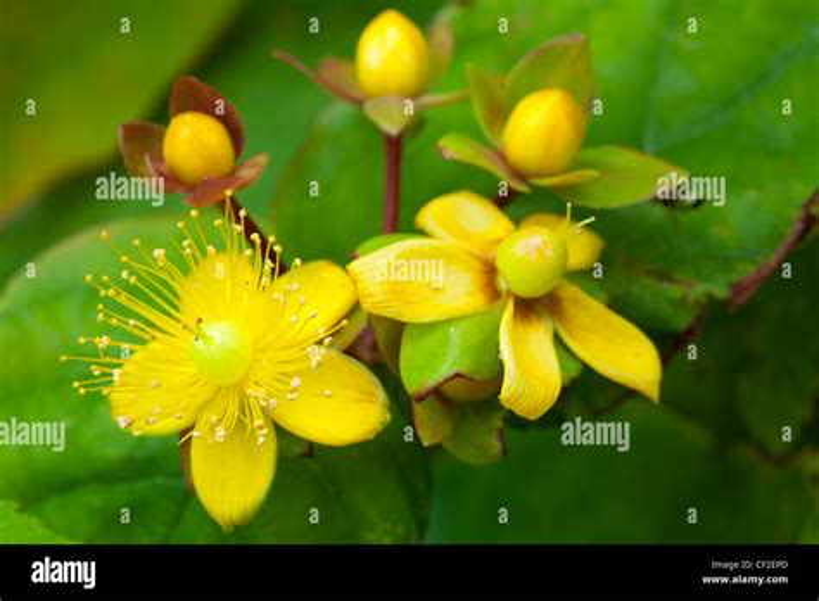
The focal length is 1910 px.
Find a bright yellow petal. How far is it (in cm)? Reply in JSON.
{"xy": [424, 282], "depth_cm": 16.2}
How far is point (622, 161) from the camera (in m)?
0.173
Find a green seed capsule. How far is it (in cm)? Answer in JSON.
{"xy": [533, 261], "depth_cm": 16.0}
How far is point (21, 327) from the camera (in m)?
0.183
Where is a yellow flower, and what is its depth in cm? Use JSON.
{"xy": [232, 360], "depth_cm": 16.5}
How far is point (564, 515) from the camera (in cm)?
20.3
